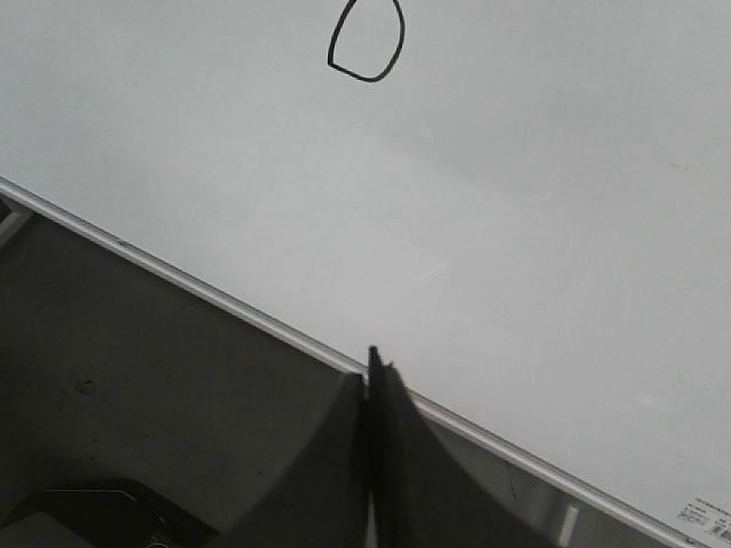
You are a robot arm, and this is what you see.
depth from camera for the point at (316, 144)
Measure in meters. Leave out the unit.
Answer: 0.402
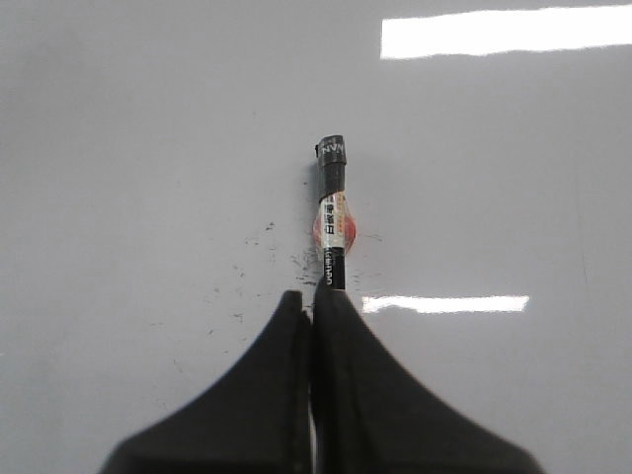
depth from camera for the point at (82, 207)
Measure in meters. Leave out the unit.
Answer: 0.363
